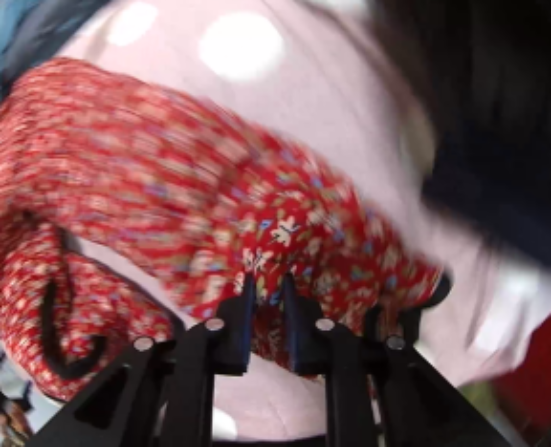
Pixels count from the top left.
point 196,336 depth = 7 centimeters
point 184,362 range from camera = 6 centimeters
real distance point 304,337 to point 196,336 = 4 centimeters
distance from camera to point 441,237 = 18 centimeters
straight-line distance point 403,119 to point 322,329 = 19 centimeters
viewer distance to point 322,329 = 8 centimeters
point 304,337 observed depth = 8 centimeters
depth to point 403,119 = 18 centimeters
